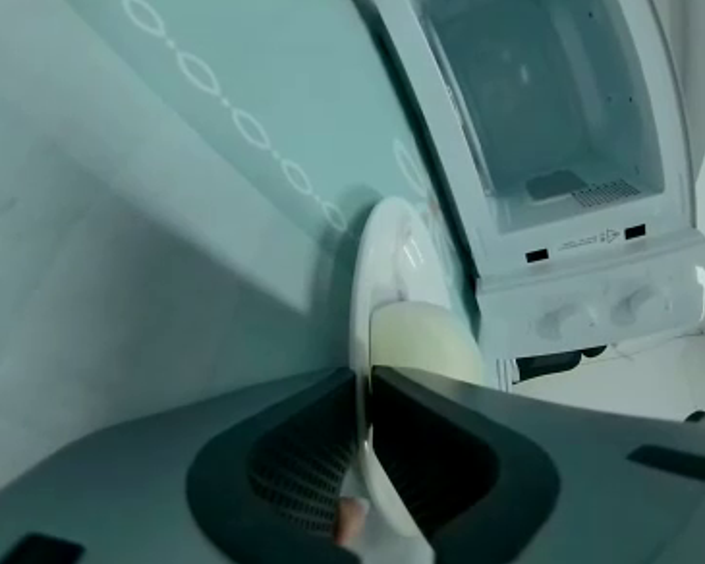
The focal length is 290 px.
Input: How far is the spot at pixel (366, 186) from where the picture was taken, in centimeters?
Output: Approximately 16.6 cm.
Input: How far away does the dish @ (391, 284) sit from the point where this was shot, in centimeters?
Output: About 14.8 cm.
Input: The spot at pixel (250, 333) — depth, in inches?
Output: Around 3.5 in.
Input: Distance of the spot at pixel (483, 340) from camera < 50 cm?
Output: yes
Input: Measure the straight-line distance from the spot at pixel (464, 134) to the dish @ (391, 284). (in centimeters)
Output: They're about 19.3 cm apart.
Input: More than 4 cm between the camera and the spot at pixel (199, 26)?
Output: yes
